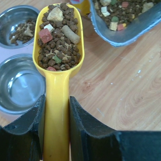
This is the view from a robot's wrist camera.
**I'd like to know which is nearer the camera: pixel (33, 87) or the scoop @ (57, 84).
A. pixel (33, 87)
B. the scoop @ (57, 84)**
B.

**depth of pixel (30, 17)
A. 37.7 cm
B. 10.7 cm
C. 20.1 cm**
A.

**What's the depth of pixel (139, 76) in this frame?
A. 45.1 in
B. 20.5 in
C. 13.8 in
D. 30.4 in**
C.

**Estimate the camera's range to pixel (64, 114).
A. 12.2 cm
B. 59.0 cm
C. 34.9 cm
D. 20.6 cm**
A.

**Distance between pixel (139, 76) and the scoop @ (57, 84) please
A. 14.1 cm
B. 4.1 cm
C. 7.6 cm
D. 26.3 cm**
D.

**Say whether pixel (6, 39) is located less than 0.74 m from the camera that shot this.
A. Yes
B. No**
A.

